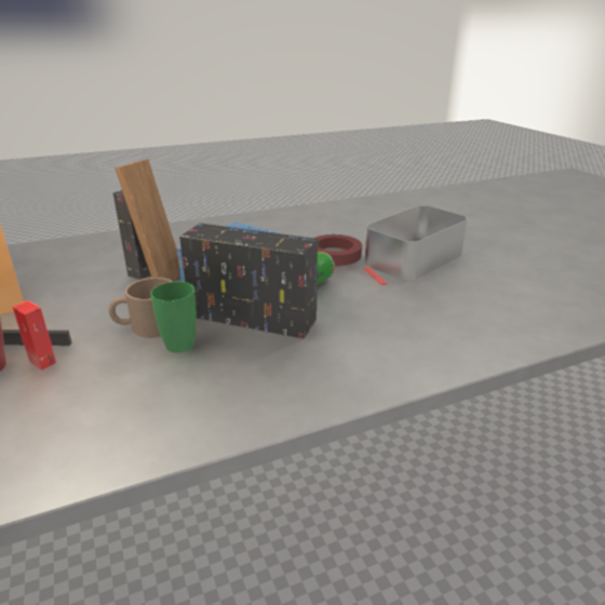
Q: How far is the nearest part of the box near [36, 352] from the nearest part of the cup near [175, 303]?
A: 0.14 metres.
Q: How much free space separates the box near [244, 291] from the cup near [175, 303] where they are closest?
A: 0.05 metres.
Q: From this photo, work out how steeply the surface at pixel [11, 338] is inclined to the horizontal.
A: 88 degrees.
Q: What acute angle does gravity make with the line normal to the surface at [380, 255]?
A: 90 degrees.
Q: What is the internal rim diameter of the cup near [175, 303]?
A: 0.06 metres.
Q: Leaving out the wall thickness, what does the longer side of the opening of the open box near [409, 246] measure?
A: 0.20 metres.
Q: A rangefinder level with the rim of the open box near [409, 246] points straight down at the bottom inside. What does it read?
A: 0.08 metres.
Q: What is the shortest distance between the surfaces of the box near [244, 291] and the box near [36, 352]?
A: 0.21 metres.
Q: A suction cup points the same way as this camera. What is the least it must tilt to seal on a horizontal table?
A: 61 degrees.
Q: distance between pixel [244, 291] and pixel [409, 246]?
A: 0.33 metres.
